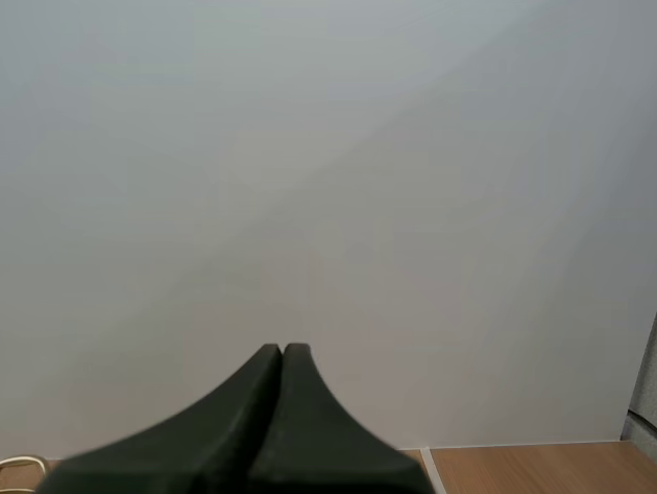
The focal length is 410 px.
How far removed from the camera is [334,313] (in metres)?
0.440

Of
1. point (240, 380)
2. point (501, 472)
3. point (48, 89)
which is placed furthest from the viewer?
point (501, 472)

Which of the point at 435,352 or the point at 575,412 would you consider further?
the point at 575,412

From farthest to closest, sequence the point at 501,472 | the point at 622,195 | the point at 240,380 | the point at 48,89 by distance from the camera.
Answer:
the point at 501,472, the point at 622,195, the point at 48,89, the point at 240,380

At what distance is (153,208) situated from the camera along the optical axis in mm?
395

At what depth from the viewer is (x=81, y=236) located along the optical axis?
15.80 inches

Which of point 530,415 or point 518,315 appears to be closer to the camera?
point 518,315

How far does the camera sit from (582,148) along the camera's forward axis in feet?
1.290

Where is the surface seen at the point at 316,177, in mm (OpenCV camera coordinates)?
(-12, -67, 391)

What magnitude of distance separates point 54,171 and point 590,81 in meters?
0.510

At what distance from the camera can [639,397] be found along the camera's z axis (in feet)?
1.623

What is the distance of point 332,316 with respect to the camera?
44.1 cm

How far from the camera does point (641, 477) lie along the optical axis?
461 mm

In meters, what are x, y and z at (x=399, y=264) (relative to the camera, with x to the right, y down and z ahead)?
(0.075, 0.019, 0.424)

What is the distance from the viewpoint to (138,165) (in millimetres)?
381

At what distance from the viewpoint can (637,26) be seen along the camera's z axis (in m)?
0.360

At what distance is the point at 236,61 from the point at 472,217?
0.270 meters

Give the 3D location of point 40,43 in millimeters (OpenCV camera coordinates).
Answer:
(-246, -173, 344)

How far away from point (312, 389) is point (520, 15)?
39.3 cm

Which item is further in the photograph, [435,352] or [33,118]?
[435,352]

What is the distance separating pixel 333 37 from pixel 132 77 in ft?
0.590

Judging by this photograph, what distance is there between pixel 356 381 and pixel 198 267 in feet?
0.722

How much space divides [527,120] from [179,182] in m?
0.336
